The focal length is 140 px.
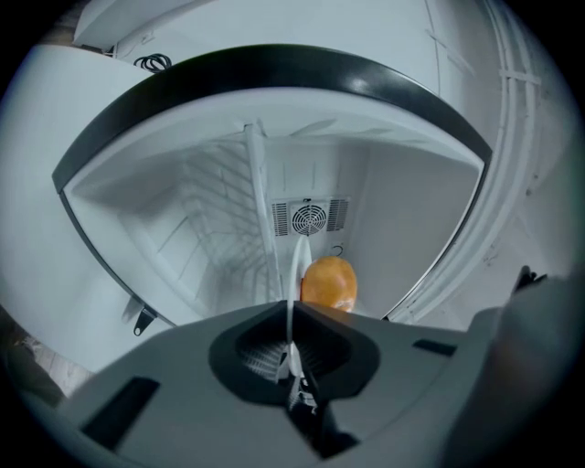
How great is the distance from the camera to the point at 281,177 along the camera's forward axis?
0.261 metres

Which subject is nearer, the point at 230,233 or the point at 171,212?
the point at 171,212

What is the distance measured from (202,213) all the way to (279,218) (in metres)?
0.173

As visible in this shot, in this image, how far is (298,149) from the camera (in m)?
0.229

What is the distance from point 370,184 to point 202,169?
34.5cm

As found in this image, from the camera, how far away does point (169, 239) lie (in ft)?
0.592

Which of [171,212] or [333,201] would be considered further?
[333,201]

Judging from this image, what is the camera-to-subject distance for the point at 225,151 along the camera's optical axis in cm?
21.1

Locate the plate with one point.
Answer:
(299,266)

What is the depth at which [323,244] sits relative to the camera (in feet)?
1.248

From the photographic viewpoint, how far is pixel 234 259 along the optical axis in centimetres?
37.0

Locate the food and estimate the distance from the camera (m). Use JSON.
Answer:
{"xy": [328, 283], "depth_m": 0.140}

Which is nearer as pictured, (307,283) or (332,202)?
(307,283)

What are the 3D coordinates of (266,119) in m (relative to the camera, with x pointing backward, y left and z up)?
(-0.062, 0.014, 0.063)

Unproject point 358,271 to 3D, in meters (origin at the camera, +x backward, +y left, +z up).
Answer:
(-0.355, -0.185, -0.104)

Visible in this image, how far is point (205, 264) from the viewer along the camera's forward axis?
28.7 cm

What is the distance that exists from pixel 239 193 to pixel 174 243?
153 mm

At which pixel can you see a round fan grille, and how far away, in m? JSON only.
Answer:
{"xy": [309, 217], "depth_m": 0.311}

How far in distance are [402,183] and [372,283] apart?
0.235 metres

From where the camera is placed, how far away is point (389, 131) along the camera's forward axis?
6.9cm
